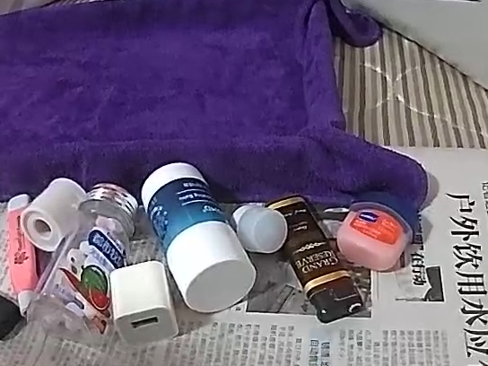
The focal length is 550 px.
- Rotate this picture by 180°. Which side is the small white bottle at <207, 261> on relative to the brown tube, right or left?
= right
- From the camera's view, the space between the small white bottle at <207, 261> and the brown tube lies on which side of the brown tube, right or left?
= left
